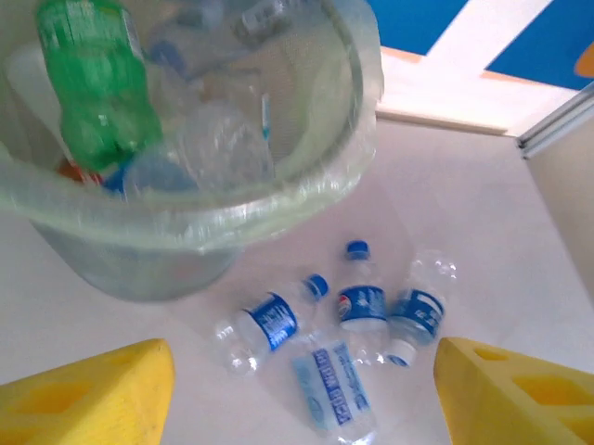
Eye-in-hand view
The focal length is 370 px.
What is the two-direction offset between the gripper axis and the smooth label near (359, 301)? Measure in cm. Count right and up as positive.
7, -20
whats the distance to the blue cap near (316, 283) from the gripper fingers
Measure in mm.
358
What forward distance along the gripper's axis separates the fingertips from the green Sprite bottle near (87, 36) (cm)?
18
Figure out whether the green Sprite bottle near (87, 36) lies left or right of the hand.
left
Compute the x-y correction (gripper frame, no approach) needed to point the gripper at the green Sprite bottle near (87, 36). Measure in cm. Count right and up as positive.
-13, 8
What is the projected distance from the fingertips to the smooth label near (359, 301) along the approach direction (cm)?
28
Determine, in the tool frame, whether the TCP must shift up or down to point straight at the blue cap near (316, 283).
down
